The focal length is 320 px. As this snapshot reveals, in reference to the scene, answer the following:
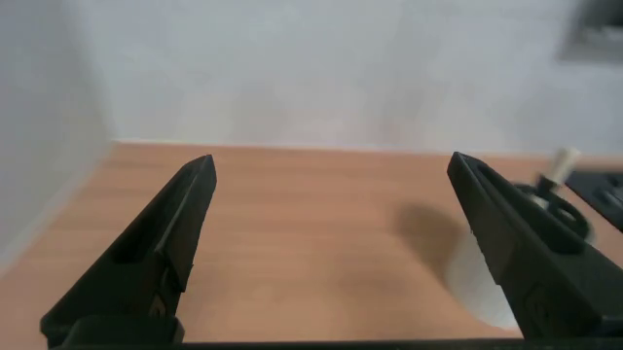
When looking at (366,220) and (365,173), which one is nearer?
(366,220)

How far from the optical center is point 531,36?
0.798 metres

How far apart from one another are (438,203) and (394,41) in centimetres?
42.0

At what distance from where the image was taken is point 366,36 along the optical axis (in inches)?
30.43

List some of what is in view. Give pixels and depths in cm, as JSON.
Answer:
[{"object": "holder", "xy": [483, 282], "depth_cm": 50.5}, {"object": "counter", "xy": [291, 214], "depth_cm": 70.8}]

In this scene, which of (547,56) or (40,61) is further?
(547,56)

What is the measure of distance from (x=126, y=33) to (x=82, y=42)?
0.352ft

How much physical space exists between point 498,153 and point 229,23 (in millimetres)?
898

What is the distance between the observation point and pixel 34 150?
61.5 cm

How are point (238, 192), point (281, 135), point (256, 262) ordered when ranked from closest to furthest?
point (256, 262) → point (238, 192) → point (281, 135)

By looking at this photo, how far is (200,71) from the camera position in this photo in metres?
0.796

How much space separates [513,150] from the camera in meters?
1.015

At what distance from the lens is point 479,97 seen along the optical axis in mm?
891

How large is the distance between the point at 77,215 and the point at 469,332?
0.789 metres

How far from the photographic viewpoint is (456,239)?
67.7 cm

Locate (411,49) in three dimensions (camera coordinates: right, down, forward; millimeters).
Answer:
(255, -334, 797)

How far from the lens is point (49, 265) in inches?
21.83

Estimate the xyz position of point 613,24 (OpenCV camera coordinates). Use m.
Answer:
(0.729, -0.374, 0.744)
